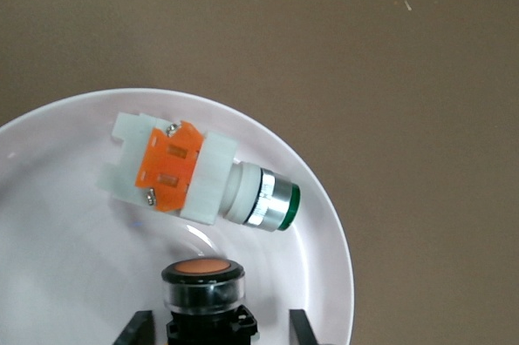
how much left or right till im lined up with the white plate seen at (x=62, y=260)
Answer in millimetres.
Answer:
Left: 66 millimeters.
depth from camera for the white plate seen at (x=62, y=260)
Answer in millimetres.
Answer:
About 143 millimeters.
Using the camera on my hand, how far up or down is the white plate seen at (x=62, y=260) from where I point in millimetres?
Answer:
Up: 37 millimeters.
